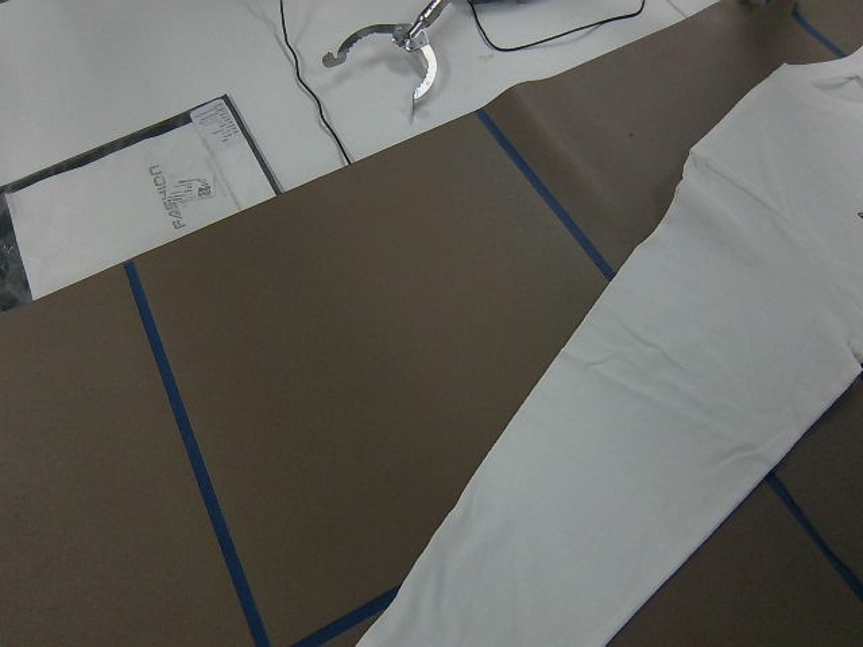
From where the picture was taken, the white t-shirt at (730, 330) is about 55.2 cm away.
